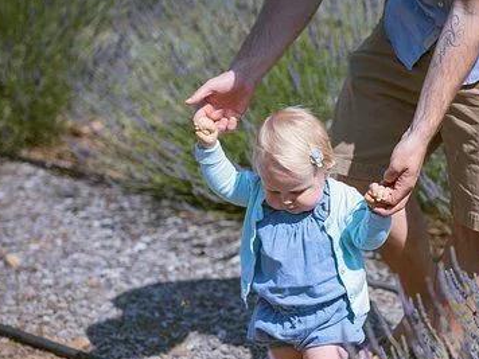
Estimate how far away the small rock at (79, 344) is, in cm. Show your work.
Endpoints: (68, 340), (91, 344)
True span ≈ 7.5 cm
Span in pixels = √((91 - 68)² + (344 - 340)²) = 23 px
Focal length ≈ 2420 px
Depth = focal length · true span / span in pixels = 2420 · 7.5 / 23 = 789.1 cm
